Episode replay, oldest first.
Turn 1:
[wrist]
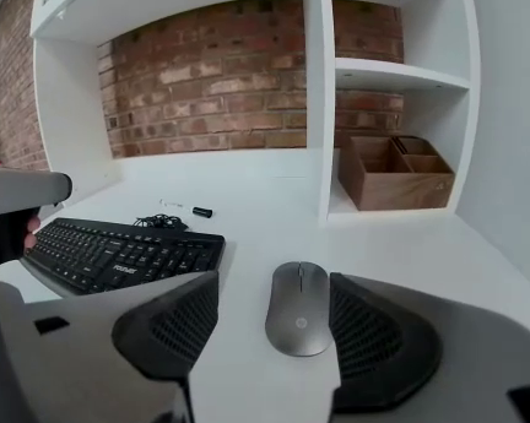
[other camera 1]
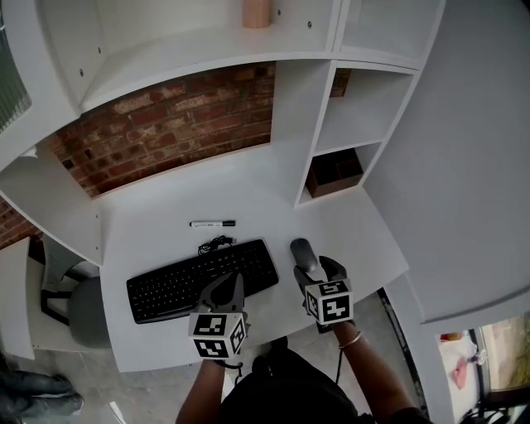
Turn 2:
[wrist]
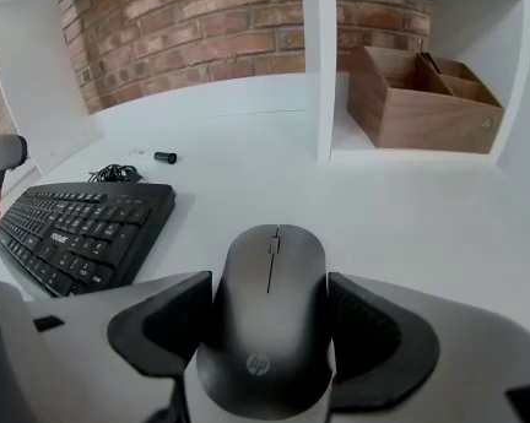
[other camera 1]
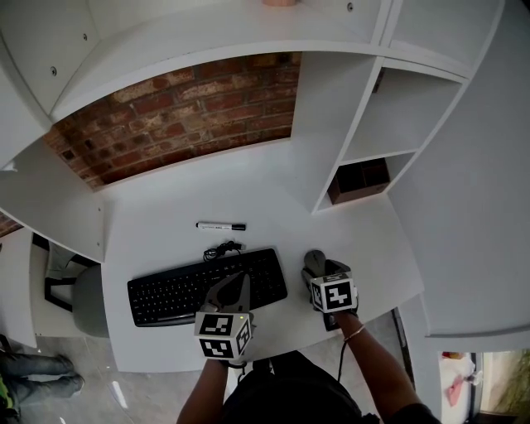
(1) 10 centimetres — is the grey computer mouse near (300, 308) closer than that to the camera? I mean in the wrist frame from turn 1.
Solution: no
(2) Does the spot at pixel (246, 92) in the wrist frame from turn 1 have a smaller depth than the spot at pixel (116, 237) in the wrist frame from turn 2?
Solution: no
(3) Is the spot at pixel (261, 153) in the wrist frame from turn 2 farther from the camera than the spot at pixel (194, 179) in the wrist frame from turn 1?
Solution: no
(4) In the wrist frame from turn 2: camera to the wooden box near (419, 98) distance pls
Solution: 13.9 centimetres
